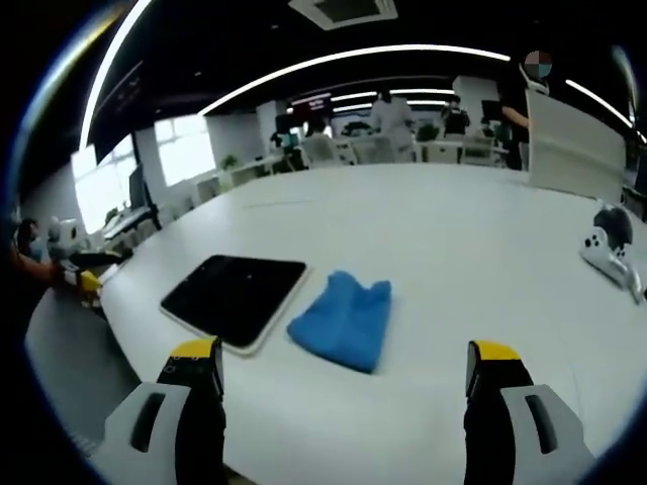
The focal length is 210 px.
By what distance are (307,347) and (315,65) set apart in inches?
217.03

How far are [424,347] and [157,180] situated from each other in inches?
210.48

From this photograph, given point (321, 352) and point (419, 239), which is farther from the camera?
point (419, 239)

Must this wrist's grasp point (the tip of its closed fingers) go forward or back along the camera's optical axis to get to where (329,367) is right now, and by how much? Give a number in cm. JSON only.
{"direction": "forward", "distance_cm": 3.7}

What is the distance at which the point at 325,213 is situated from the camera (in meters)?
0.489

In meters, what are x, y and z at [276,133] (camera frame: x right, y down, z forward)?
(-1.252, -2.412, 3.940)

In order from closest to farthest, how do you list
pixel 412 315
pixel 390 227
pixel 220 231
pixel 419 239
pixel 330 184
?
1. pixel 412 315
2. pixel 419 239
3. pixel 390 227
4. pixel 220 231
5. pixel 330 184

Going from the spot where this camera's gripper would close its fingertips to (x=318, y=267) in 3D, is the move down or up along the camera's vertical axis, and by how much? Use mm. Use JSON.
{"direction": "up", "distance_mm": 27}

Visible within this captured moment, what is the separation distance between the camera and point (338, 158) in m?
2.043

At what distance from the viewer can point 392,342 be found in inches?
6.98

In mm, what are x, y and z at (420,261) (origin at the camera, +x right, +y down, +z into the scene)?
(116, 19, 277)

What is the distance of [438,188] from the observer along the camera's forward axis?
0.560m

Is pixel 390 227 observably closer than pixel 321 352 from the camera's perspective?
No

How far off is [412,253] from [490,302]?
5.37 inches

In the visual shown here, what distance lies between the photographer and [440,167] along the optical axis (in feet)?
2.769

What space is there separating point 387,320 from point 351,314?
3.6cm

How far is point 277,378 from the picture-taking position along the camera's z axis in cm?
15.8

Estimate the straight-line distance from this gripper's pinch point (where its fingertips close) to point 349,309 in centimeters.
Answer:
7.9

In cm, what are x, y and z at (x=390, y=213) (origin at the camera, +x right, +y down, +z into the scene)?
(11.6, -7.1, 43.4)

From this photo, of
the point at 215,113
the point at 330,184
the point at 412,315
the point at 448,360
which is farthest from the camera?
the point at 215,113

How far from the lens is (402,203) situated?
0.476 metres

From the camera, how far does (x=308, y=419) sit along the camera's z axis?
122mm

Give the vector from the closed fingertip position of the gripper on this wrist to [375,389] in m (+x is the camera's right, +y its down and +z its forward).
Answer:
(0.020, 0.056, 0.011)

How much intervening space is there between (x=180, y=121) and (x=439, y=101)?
6680 mm

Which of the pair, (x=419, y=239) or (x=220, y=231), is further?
(x=220, y=231)

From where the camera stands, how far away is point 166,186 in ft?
11.579

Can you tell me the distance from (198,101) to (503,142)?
21.780 ft
